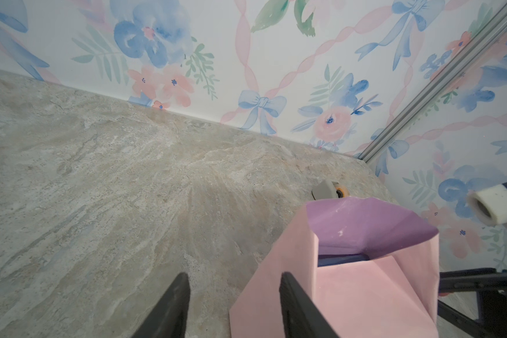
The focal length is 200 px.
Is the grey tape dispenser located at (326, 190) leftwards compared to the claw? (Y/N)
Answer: N
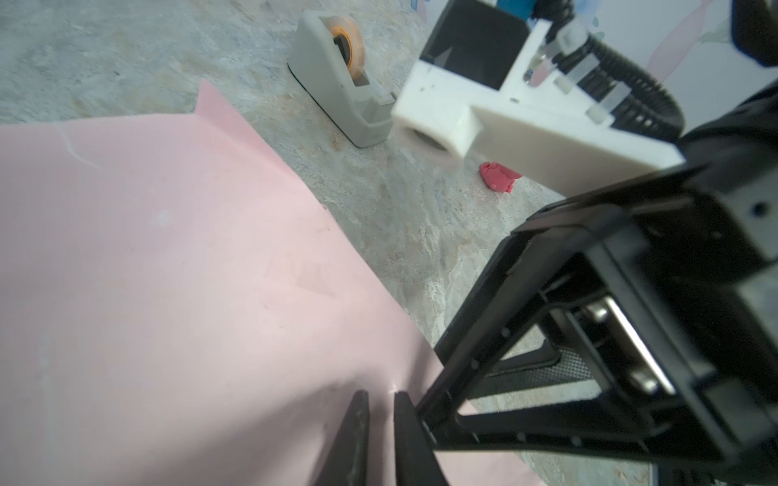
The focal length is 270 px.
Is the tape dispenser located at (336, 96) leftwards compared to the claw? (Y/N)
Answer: Y
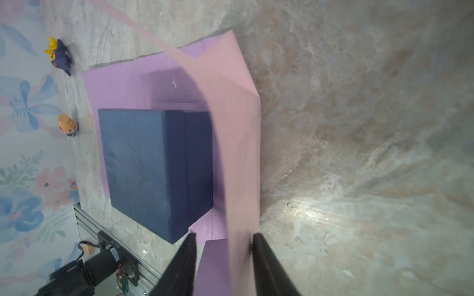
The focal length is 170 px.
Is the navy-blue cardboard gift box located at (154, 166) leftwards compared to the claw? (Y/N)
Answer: Y
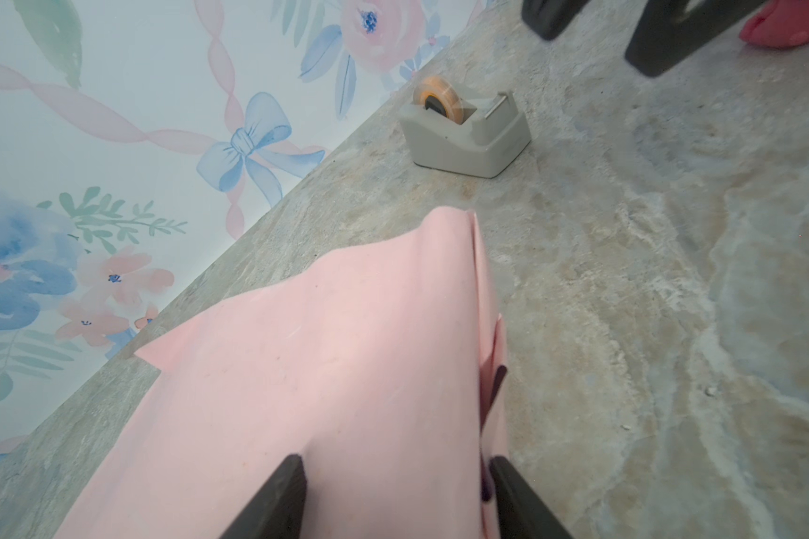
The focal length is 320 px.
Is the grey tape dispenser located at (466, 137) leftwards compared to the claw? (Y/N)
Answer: N
